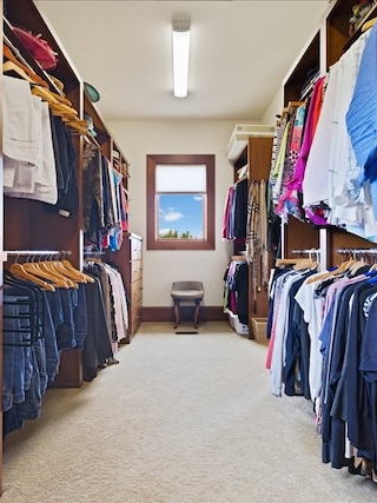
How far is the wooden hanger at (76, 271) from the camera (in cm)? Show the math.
Edge pixels: (62, 260), (93, 282)
Actual size ≈ 26.2 cm
Apparent size = √((93 − 62)² + (282 − 260)²) = 38 px
Focal length ≈ 370 px
Depth = focal length × actual size ÷ apparent size = 370 × 26.2 ÷ 38 = 255.1 cm
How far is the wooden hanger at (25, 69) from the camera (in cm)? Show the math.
Edge pixels: (2, 47), (47, 87)
Actual size ≈ 31.5 cm
Apparent size = √((47 − 2)² + (87 − 47)²) = 60 px
Depth = focal length × actual size ÷ apparent size = 370 × 31.5 ÷ 60 = 194.2 cm
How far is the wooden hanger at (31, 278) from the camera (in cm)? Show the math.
Edge pixels: (11, 264), (51, 291)
Actual size ≈ 26.4 cm
Apparent size = √((51 − 11)² + (291 − 264)²) = 48 px
Depth = focal length × actual size ÷ apparent size = 370 × 26.4 ÷ 48 = 203.5 cm
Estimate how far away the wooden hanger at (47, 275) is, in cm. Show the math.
Edge pixels: (25, 275), (83, 274)
Actual size ≈ 33.7 cm
Apparent size = √((83 − 25)² + (275 − 274)²) = 58 px
Depth = focal length × actual size ÷ apparent size = 370 × 33.7 ÷ 58 = 215.0 cm
